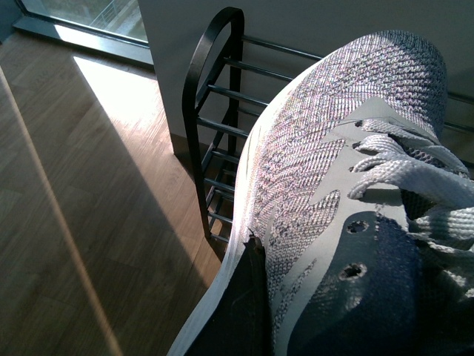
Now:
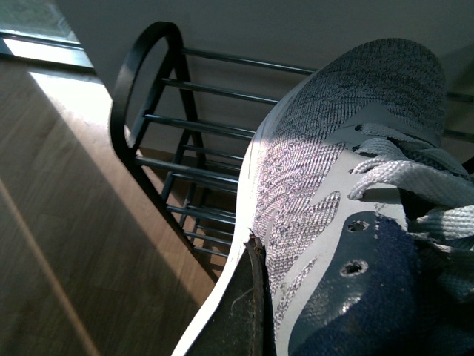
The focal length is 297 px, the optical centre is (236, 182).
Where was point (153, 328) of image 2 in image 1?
[163, 306]
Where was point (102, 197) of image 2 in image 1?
[128, 178]
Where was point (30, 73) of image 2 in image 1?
[74, 58]
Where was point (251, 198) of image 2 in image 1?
moved
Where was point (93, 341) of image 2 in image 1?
[104, 311]
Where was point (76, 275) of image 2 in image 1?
[95, 247]
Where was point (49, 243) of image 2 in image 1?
[73, 214]
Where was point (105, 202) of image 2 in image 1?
[130, 183]
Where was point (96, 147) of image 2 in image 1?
[127, 132]
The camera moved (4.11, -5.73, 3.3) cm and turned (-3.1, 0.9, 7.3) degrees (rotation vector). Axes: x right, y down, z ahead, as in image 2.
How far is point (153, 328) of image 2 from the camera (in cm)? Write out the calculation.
In image 1: (163, 306)
Lens distortion: small
Corrected for the turn = (163, 306) rotated by (3.1, -0.9, -7.3) degrees = (175, 296)
Disparity in y = 296 − 328 = -32 px
Pixels from centre = 296 − 182 = 114 px
Depth = (focal length × move down − pixels from centre × move ahead) / disparity = (297 × (-5.73) − 114 × 3.3) / (-32) = (-1701.81 − 376.2) / (-32) = -2078.01 / (-32) = 64.9 cm
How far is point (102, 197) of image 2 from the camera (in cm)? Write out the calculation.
In image 1: (128, 178)
Lens distortion: small
Corrected for the turn = (128, 178) rotated by (3.1, -0.9, -7.3) degrees = (122, 176)
Disparity in y = 176 − 197 = -21 px
Pixels from centre = 176 − 182 = -6 px
Depth = (focal length × move down − pixels from centre × move ahead) / disparity = (297 × (-5.73) − (-6) × 3.3) / (-21) = (-1701.81 − (-19.8)) / (-21) = -1682.01 / (-21) = 80.1 cm
